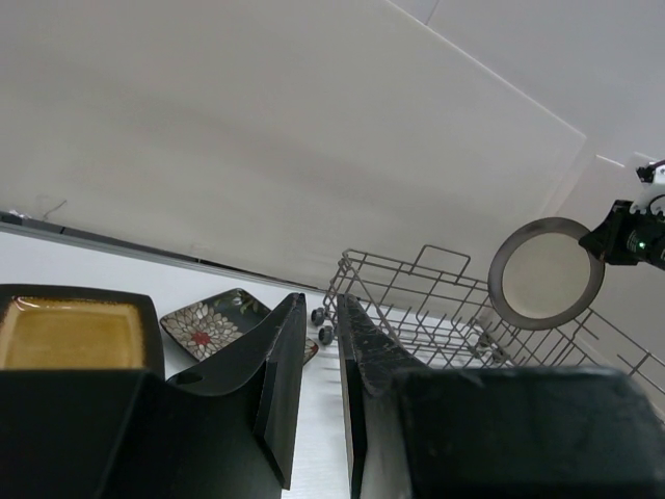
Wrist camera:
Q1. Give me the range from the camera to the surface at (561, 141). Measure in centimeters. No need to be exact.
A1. 93 centimeters

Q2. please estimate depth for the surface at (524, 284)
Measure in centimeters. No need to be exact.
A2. 76 centimeters

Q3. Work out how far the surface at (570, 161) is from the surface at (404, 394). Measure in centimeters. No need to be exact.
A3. 111 centimeters

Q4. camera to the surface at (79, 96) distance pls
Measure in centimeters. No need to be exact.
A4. 61 centimeters

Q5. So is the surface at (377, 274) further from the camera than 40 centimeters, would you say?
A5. yes

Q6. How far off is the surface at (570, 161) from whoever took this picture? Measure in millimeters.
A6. 964 millimeters

